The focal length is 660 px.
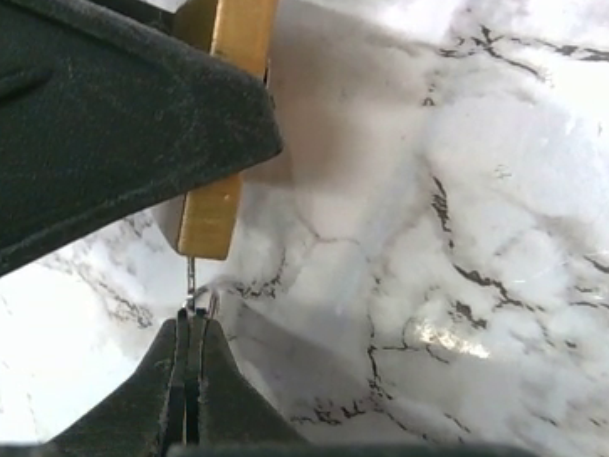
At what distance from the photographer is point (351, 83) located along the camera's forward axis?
0.474 ft

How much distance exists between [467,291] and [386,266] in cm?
1.8

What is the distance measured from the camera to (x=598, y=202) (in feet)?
0.358

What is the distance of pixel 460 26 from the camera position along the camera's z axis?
128 millimetres

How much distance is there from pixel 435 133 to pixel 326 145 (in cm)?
2.7

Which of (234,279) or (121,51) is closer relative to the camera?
(121,51)

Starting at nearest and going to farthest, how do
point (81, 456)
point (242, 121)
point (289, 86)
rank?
point (81, 456) < point (242, 121) < point (289, 86)

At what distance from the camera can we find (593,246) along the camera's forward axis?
0.109 metres

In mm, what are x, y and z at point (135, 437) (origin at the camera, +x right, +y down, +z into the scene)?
(-21, 26, 81)

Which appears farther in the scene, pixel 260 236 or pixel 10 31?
pixel 260 236

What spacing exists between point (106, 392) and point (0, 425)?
0.082 meters

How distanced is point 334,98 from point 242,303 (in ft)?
0.175

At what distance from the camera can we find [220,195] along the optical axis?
0.107 meters

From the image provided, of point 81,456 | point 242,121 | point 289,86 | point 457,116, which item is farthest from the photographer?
point 289,86

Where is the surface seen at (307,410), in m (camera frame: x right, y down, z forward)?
(0.001, 0.040, 0.144)

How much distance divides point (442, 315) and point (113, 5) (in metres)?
0.102

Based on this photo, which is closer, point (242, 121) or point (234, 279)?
point (242, 121)

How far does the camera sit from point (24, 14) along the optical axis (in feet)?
0.280

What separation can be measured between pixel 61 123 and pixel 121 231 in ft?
0.368

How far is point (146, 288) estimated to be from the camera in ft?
0.618

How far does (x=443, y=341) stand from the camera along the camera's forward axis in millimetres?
124

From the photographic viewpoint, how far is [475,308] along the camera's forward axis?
0.121 m

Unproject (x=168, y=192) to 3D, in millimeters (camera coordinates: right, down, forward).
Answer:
(-21, -5, 98)
